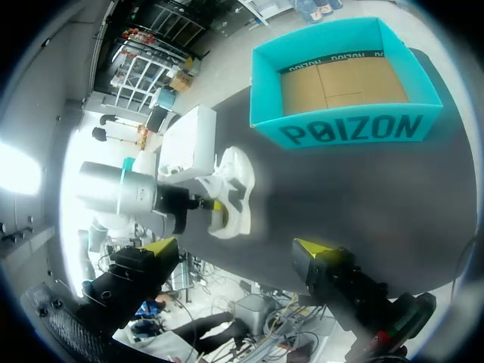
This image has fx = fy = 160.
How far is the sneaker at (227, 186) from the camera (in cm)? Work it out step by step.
True size: about 24.3 cm
Edges: (221, 157), (238, 233)
Size in the image = sqrt((238 - 221)^2 + (233 - 157)^2) = 78 px
Depth = focal length * true size / size in the image = 160 * 24.3 / 78 = 49.8 cm
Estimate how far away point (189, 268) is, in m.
1.917
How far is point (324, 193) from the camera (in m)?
0.342
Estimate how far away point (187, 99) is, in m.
2.732
